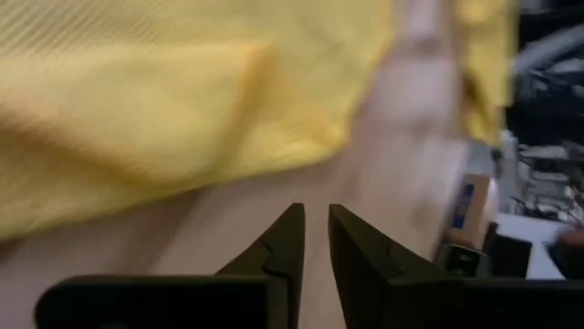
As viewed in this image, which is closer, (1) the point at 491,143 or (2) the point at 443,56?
(2) the point at 443,56

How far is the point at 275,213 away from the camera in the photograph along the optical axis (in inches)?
6.37

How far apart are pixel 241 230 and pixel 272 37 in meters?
0.10

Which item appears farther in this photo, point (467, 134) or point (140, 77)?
point (467, 134)

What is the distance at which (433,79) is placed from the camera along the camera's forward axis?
302mm

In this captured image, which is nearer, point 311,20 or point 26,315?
point 26,315

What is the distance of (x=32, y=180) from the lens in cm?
8.4

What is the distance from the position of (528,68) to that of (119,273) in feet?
2.00

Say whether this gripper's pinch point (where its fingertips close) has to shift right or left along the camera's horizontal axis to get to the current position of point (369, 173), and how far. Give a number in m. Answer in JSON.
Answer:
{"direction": "right", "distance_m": 0.048}

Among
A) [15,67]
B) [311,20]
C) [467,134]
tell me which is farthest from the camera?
[467,134]

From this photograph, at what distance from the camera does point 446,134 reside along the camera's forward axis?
346 mm

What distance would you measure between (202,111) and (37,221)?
5.9 cm

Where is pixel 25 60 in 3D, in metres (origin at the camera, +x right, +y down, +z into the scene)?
(-0.075, -0.030, 0.082)

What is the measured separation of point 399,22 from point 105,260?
0.25 m

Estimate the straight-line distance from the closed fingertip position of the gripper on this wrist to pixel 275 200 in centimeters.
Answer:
5.5

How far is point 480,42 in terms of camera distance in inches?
13.94

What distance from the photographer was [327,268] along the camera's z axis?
202mm

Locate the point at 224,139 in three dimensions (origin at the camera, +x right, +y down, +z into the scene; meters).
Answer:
(-0.027, -0.011, 0.116)

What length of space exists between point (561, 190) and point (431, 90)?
4.12m

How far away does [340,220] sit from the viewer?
8.9cm

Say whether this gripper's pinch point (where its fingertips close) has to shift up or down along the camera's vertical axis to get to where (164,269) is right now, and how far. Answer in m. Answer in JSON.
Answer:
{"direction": "down", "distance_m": 0.023}

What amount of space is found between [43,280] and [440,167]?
356 mm

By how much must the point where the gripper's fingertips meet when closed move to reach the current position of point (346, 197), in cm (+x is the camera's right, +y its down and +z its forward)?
(2.7, 0.3, 10.1)

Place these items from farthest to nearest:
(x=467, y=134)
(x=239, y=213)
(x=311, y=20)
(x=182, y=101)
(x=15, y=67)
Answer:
1. (x=467, y=134)
2. (x=311, y=20)
3. (x=239, y=213)
4. (x=182, y=101)
5. (x=15, y=67)

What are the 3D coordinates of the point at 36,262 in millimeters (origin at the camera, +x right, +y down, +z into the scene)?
(-80, 29, 90)

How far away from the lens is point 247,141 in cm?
13.4

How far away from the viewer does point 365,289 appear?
0.07m
